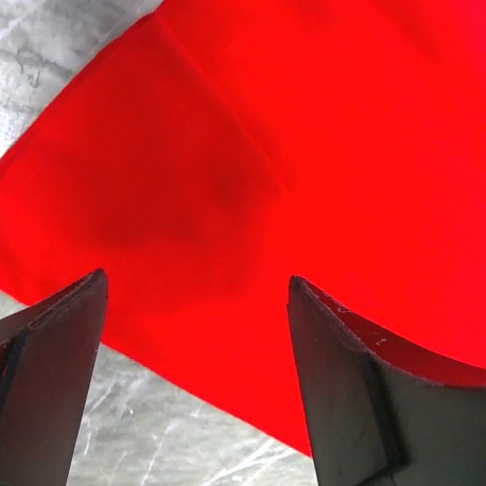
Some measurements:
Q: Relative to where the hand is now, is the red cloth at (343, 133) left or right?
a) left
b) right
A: b
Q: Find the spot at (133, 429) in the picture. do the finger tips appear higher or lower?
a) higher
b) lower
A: a
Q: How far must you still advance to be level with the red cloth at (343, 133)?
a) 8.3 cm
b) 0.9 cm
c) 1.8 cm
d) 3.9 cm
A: a
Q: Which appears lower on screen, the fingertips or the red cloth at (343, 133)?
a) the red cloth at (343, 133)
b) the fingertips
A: b
